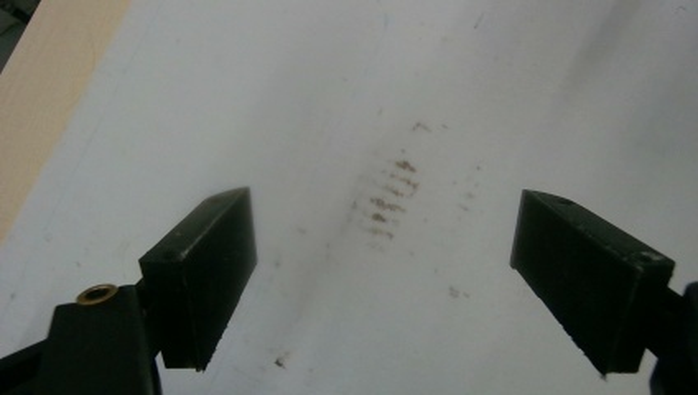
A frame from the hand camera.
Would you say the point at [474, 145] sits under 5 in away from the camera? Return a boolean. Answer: False
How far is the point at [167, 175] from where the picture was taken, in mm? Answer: 287 mm
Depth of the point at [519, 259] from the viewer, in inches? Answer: 3.9 in
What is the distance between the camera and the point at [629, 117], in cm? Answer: 27.4 cm
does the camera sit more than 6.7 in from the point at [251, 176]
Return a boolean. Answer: True
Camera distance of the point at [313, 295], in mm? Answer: 277 mm
